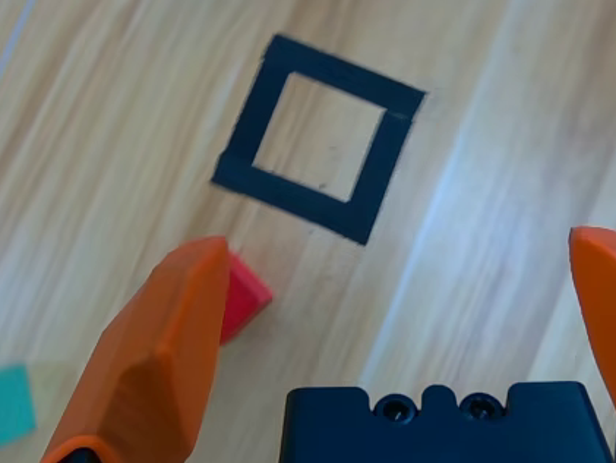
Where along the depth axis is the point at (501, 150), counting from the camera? approximately 340 mm
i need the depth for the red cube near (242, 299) approximately 314 mm
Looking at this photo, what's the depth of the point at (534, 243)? approximately 335 mm
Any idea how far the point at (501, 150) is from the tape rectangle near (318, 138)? approximately 112 mm
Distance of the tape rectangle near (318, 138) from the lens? approximately 354 mm
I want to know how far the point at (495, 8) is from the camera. approximately 345 mm
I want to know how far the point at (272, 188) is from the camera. approximately 356 mm
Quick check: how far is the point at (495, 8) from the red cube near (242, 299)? approximately 234 mm
